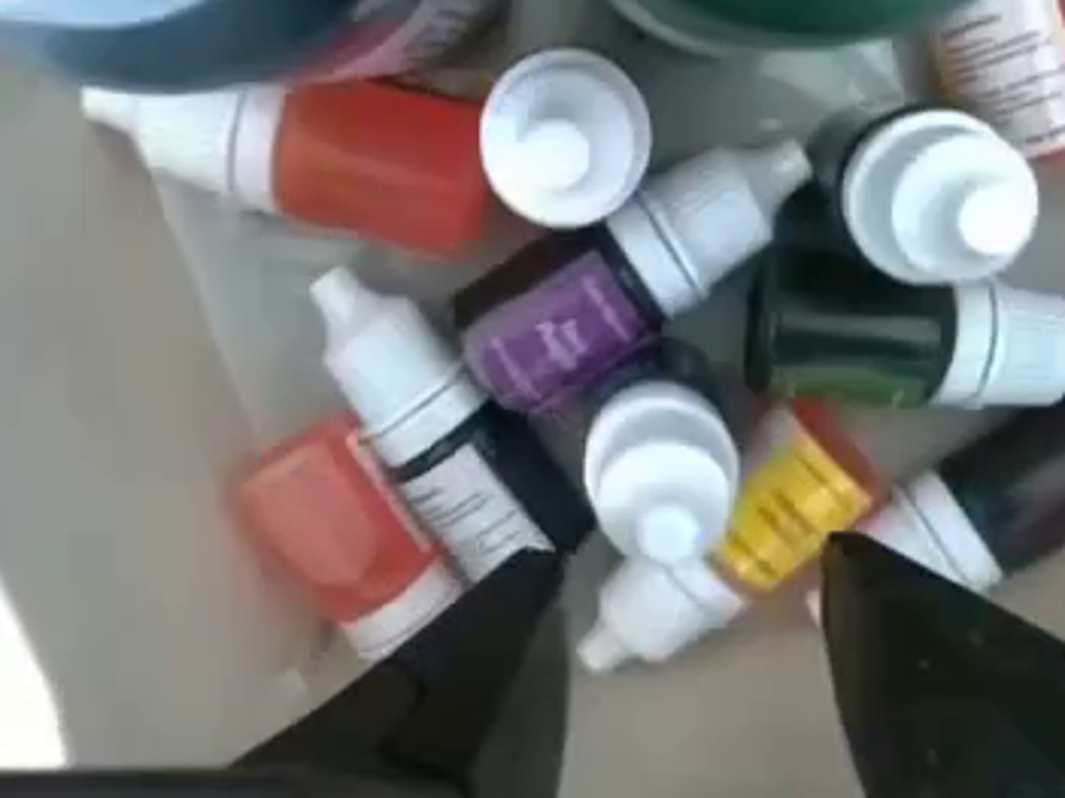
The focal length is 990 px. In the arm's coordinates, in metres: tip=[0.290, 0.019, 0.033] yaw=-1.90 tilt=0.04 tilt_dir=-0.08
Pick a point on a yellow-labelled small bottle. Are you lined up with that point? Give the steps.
Yellow-labelled small bottle: pixel (781, 511)
Spot straight below the gripper: (702, 569)
Offset right in the image ≈ 0.012 m
Offset up in the image ≈ -0.001 m
Image right, in the arm's axes = (cos(yaw), sin(yaw)) = (cos(-1.90), sin(-1.90)) = (-0.323, -0.946)
Image up, in the arm's axes = (-sin(yaw), cos(yaw)) = (0.946, -0.323)
Move = offset right × image right + offset up × image up = 0.012 × (-0.323, -0.946) + (-0.001) × (0.946, -0.323) = (-0.005, -0.011) m
New position = tip + move = (0.290, 0.019) + (-0.005, -0.011) = (0.285, 0.008) m
Distance to move = √((-0.005)² + (-0.011)²) = 0.012 m
Lined up (within 0.02 m)? 0.012 < 0.02, so yes
